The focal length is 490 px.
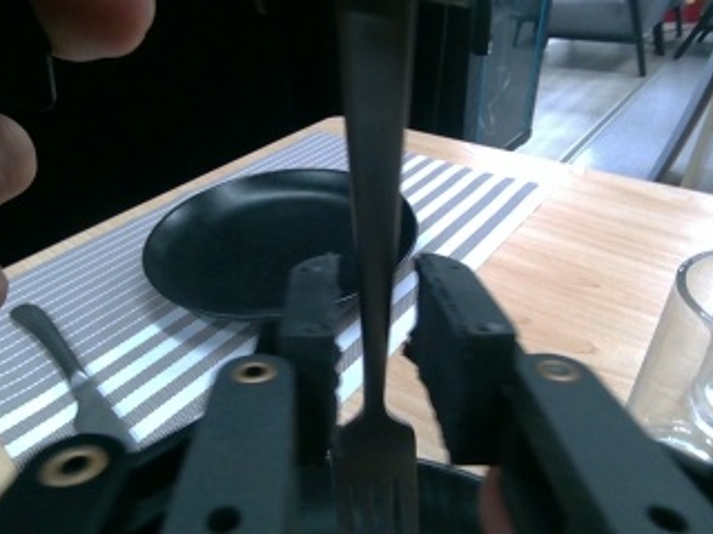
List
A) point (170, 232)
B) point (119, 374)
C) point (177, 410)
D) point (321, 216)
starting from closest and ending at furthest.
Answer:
point (177, 410), point (119, 374), point (170, 232), point (321, 216)

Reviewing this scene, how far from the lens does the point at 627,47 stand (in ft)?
11.164

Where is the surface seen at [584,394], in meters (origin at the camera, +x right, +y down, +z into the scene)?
(0.031, 0.017, 0.066)

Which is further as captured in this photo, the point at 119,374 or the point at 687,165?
the point at 687,165

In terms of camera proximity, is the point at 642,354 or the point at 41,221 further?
the point at 41,221

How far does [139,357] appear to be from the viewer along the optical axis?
0.307 metres

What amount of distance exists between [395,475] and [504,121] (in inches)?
76.02

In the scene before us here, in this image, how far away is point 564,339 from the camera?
30.3cm

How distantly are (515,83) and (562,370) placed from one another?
1951 millimetres

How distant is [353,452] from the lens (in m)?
0.096

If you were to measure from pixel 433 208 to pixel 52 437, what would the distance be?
0.335 metres

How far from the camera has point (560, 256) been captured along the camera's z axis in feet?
1.222

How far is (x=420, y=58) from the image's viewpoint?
140.0 cm

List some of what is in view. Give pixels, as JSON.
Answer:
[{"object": "metal fork", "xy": [373, 167]}]

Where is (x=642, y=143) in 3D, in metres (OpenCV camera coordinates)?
(1.227, -0.532, 2.116)

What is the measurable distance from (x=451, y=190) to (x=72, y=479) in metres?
0.445

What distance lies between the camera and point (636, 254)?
371mm

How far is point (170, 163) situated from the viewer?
123.7 cm
